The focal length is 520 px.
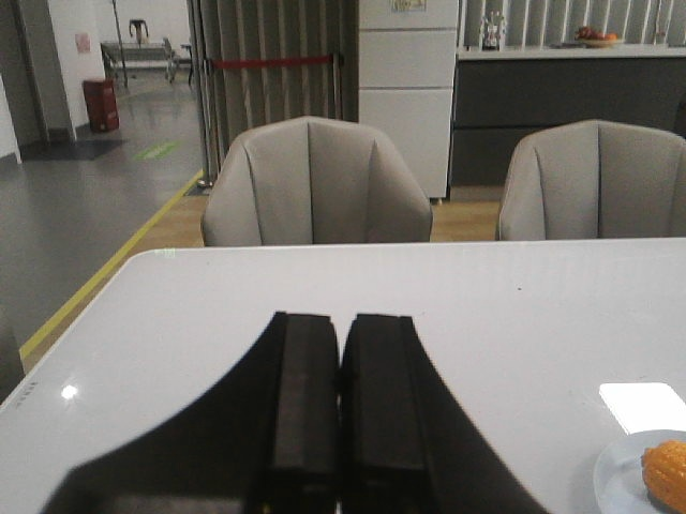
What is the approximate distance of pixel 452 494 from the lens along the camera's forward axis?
0.07 metres

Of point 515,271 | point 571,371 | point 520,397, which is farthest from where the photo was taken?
point 515,271

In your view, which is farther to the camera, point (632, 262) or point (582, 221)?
point (582, 221)

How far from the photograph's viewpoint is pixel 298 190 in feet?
3.84

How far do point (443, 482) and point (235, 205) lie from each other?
104.5cm

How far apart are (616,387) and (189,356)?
1.569 feet

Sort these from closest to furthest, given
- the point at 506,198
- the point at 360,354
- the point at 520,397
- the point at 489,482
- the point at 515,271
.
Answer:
1. the point at 489,482
2. the point at 360,354
3. the point at 520,397
4. the point at 515,271
5. the point at 506,198

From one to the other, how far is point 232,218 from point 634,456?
81.0 centimetres

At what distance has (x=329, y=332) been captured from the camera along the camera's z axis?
4.29 inches

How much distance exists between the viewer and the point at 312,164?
1.18 metres

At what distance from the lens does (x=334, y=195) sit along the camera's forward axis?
1.17 meters

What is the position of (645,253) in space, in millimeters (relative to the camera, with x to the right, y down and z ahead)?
(500, 33, 878)

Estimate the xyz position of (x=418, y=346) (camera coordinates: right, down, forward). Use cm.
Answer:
(1.5, 2.2, 10.3)

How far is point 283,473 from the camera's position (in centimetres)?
7.1

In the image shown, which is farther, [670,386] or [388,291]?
[388,291]

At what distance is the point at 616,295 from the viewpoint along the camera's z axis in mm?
748

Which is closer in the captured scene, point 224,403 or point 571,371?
point 224,403

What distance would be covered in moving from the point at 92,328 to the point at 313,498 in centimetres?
70.4

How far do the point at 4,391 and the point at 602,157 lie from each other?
1.12 m

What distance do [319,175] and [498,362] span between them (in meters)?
0.68

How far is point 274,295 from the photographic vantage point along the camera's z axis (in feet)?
2.52

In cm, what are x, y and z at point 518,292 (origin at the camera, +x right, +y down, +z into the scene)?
(25.1, 8.6, 75.9)

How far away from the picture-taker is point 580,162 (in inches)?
42.91
